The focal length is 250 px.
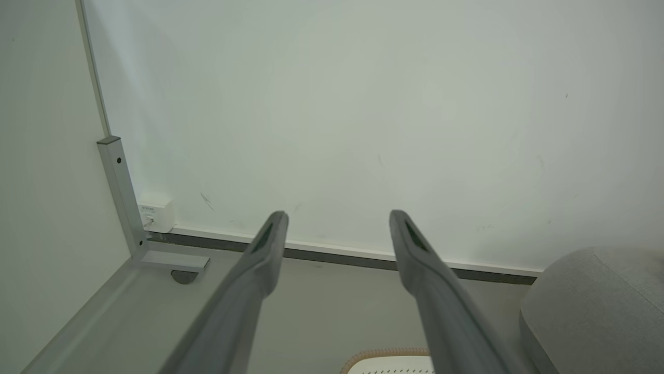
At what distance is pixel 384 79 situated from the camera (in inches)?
22.24

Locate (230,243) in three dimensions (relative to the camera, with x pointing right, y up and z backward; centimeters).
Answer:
(-31.9, -13.9, -78.4)

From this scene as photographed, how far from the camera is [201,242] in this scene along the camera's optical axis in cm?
77.6

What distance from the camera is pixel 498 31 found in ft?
1.687

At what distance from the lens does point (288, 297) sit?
69.4 cm

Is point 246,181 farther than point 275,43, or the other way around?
point 246,181

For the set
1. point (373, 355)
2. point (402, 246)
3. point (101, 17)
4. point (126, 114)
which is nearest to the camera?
point (402, 246)

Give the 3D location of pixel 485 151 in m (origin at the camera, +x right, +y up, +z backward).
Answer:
(0.394, 0.122, -0.641)

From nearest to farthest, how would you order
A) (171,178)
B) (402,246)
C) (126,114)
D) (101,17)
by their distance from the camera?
(402,246) < (101,17) < (126,114) < (171,178)

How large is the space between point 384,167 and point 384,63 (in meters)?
0.247

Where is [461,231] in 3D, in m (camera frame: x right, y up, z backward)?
(0.394, -0.101, -0.765)

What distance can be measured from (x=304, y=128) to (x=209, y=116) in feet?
0.768

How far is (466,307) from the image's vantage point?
0.209 ft

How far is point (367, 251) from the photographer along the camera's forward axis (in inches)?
31.41

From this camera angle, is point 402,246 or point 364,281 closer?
point 402,246

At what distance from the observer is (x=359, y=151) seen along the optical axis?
25.53 inches

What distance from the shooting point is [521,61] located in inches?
21.25

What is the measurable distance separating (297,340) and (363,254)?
1.045ft

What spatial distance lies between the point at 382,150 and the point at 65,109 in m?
0.632

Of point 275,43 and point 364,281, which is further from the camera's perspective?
point 364,281

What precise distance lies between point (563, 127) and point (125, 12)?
1.047 metres

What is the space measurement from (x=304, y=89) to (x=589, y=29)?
634 mm

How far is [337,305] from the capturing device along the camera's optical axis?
0.695 meters
